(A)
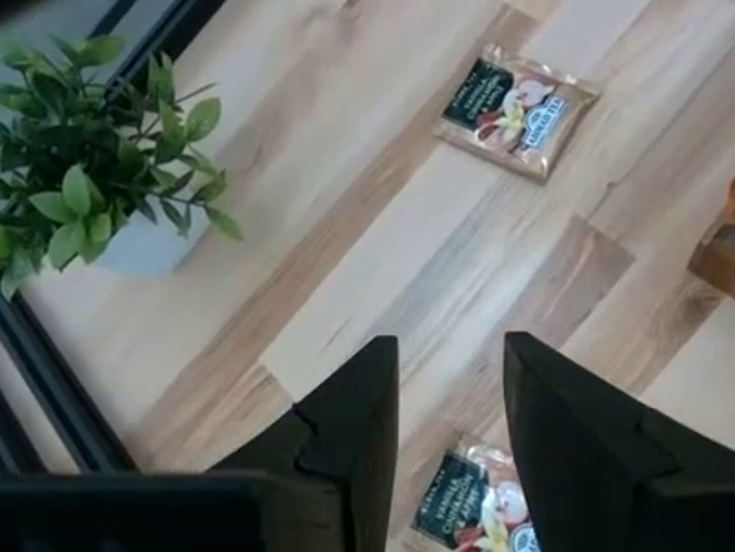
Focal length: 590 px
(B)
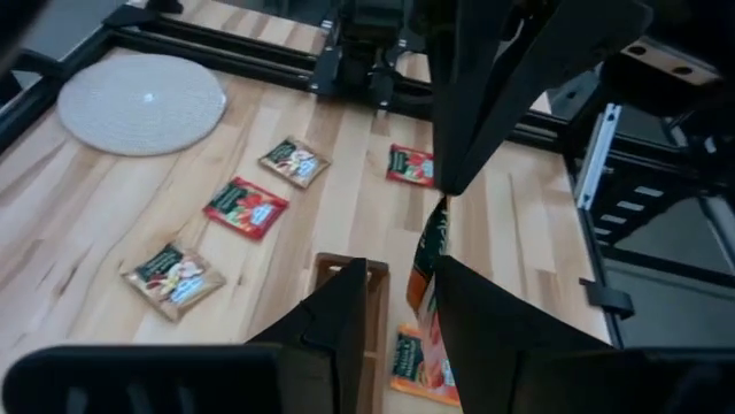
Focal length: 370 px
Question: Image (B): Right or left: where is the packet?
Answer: left

